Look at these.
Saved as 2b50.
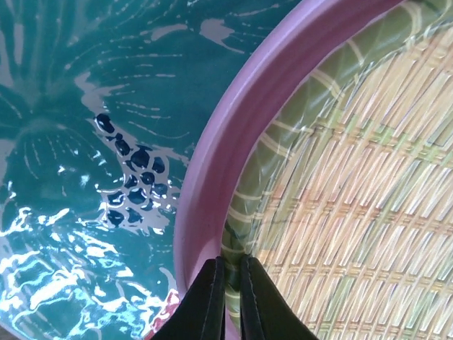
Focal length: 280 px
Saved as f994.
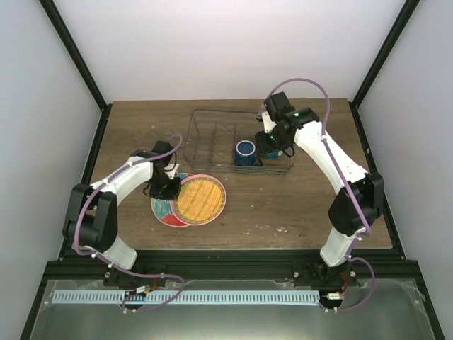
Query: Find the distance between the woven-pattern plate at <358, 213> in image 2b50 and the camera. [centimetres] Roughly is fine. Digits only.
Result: 12
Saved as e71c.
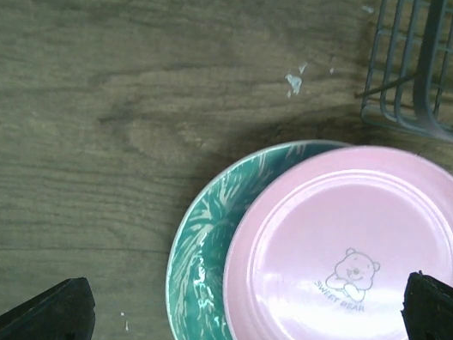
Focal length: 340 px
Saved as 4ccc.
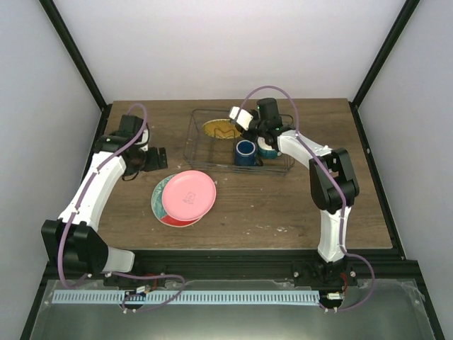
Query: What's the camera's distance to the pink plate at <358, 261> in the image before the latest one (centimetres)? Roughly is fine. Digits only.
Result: 25
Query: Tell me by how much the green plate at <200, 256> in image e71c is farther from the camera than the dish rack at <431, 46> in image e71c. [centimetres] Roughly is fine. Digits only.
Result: 9
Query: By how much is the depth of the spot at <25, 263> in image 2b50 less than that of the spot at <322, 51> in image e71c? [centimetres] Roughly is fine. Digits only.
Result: 16
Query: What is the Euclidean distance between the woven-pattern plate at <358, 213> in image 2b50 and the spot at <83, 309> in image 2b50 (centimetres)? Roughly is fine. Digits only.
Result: 13
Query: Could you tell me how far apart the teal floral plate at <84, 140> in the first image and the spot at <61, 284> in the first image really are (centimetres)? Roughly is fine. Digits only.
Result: 6
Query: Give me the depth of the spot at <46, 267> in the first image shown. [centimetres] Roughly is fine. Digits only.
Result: 11
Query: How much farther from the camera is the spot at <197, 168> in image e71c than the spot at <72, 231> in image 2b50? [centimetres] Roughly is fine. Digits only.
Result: 15
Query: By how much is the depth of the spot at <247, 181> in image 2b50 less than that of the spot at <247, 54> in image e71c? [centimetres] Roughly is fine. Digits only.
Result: 17
